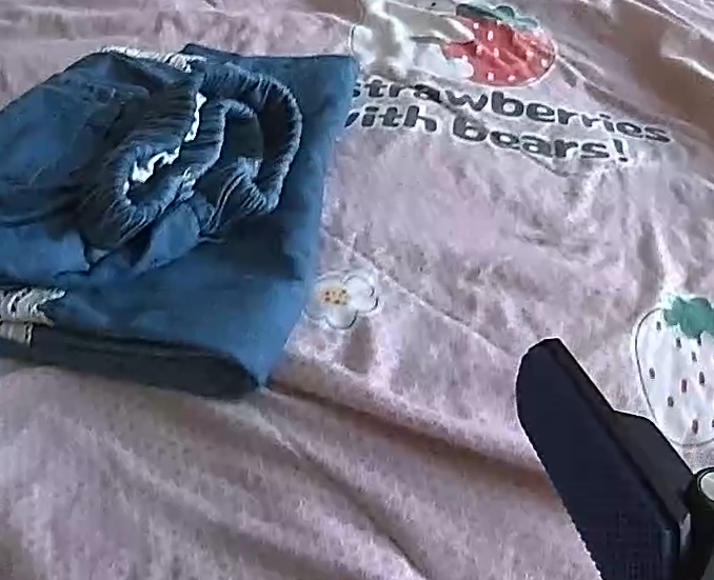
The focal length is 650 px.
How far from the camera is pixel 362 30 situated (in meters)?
0.437

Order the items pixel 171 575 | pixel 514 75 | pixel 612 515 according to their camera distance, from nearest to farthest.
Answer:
1. pixel 612 515
2. pixel 171 575
3. pixel 514 75

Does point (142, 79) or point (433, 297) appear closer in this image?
point (433, 297)

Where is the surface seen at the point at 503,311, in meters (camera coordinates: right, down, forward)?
(0.061, 0.010, 0.267)

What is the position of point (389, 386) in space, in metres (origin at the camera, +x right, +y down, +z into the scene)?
(0.012, 0.036, 0.241)

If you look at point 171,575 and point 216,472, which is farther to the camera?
point 216,472

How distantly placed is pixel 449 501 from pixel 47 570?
143 mm

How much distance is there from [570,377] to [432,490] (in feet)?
0.411

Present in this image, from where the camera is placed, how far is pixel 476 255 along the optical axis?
29.2cm

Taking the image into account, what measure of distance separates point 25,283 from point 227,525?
0.129 metres

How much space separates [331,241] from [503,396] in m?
0.109

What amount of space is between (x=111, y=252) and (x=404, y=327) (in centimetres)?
12.6

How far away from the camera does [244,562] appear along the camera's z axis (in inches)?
8.14

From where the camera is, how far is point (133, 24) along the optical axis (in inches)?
17.51

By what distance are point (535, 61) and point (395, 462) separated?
30.4 centimetres

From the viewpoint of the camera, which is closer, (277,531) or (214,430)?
(277,531)

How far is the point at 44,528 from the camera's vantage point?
0.212m

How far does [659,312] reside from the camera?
0.862 feet

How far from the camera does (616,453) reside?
8.6 cm

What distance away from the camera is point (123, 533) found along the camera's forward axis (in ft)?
0.700

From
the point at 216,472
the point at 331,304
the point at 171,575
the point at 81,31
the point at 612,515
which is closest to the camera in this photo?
the point at 612,515

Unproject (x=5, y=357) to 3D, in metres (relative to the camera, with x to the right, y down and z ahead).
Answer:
(-0.150, 0.034, 0.253)

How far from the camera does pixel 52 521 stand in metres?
0.214
